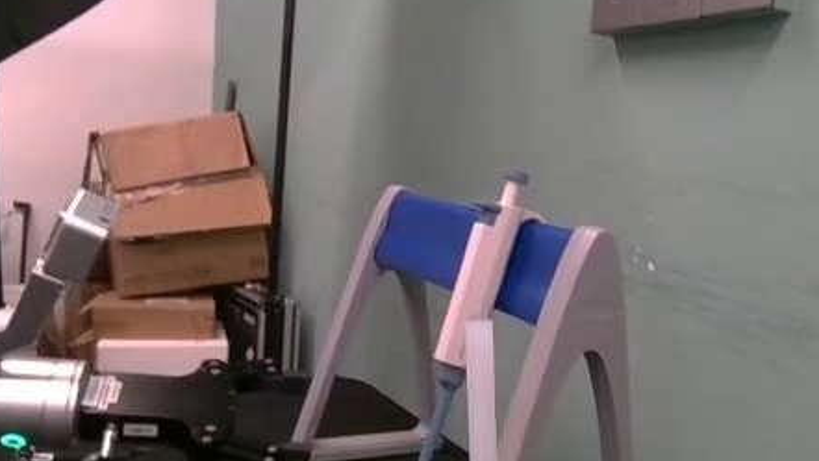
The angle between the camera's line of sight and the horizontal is 6 degrees.
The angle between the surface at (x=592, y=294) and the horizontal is 90 degrees.
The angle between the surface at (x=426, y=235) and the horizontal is 74 degrees.
